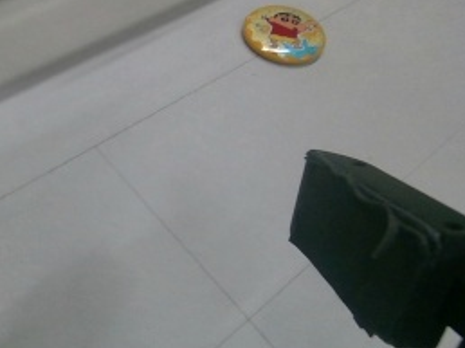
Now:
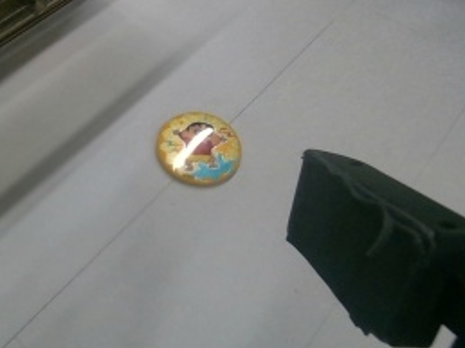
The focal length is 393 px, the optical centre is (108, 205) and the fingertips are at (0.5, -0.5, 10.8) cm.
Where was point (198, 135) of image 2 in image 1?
[285, 22]
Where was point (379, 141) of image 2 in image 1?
[464, 57]
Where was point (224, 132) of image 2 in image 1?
[310, 23]
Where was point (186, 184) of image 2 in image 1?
[268, 61]
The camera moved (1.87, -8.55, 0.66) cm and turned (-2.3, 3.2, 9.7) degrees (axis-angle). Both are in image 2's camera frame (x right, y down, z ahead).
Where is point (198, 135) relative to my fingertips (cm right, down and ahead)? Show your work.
Same point in image 1: (285, 22)
Lens distortion: small
Corrected for the turn = (285, 22) rotated by (2.3, -3.2, -9.7) degrees = (228, -19)
Disparity in y = -19 − 135 = -154 px
Pixels from centre = -19 − 205 = -224 px
Depth = (focal length × move down − pixels from centre × move ahead) ÷ disparity = (393 × (-8.55) − (-224) × 0.66) ÷ (-154) = (-3360.15 − (-147.84)) ÷ (-154) = -3212.31 ÷ (-154) = 20.9 cm
Right of the camera = (x − centre x) × depth ÷ focal length = (198 − 108) × 20.9 ÷ 393 = 4.8 cm
Down from the camera = (y − centre y) × depth ÷ focal length = (135 − 205) × 20.9 ÷ 393 = -3.7 cm
Offset = (right, down, depth) − fingertips = (4.8, -3.7, 20.9) − (0.5, -0.5, 10.8) = (4.3, -3.2, 10.1) cm
Would the fingertips close on that exact spot? no
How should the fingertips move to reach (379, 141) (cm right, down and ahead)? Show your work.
Same point in image 1: (464, 57)
Lens distortion: small
Corrected for the turn = (464, 57) rotated by (2.3, -3.2, -9.7) degrees = (402, -9)
Disparity in y = -9 − 141 = -150 px
Pixels from centre = -9 − 205 = -214 px
Depth = (focal length × move down − pixels from centre × move ahead) ÷ disparity = (393 × (-8.55) − (-214) × 0.66) ÷ (-150) = (-3360.15 − (-141.24)) ÷ (-150) = -3218.91 ÷ (-150) = 21.5 cm
Right of the camera ≈ 15.0 cm
Down from the camera ≈ -3.6 cm
Offset = (right, down, depth) − fingertips = (15.0, -3.6, 21.5) − (0.5, -0.5, 10.8) = (14.5, -3.1, 10.7) cm
Would the fingertips close on that exact spot? no
